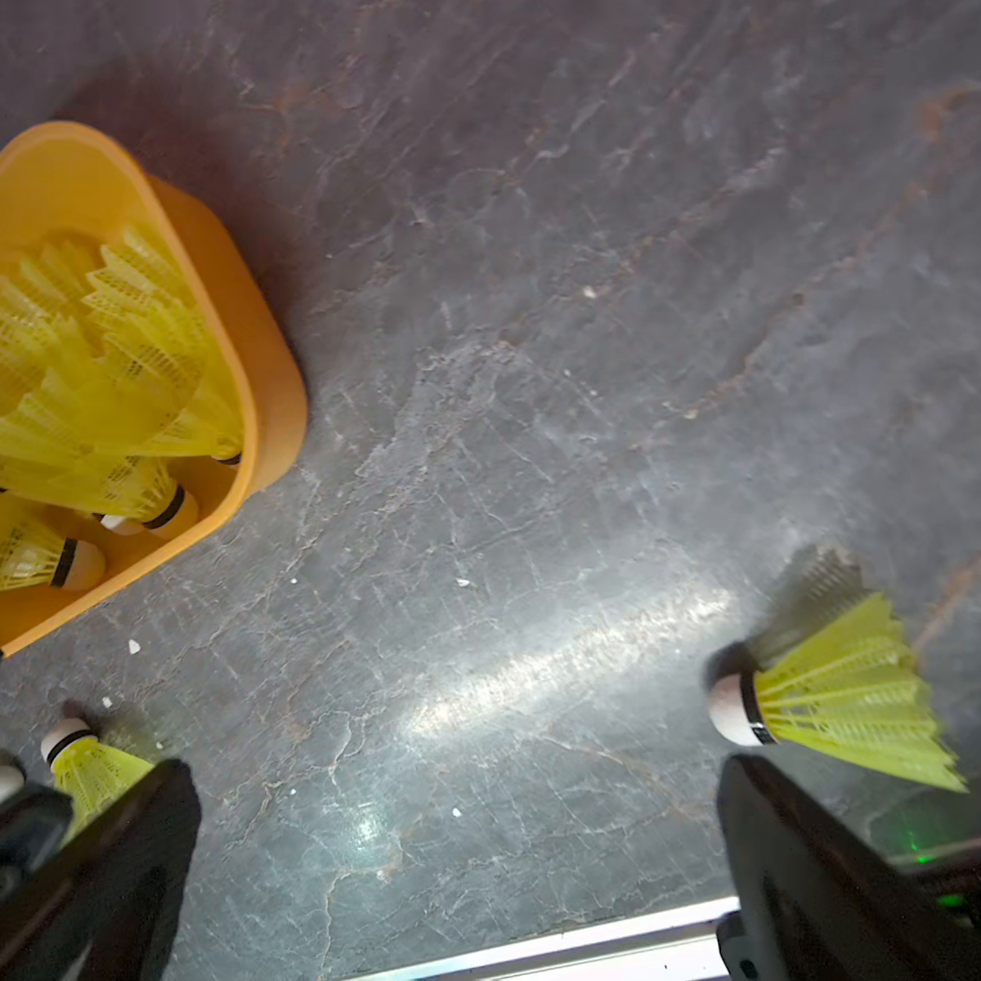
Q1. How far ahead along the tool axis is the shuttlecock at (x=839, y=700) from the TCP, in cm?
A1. 8.4 centimeters more.

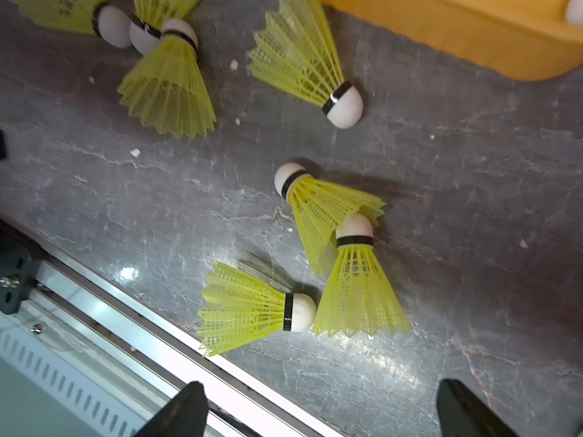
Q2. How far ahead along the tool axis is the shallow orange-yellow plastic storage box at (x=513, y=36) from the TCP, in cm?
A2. 11.5 centimeters more.

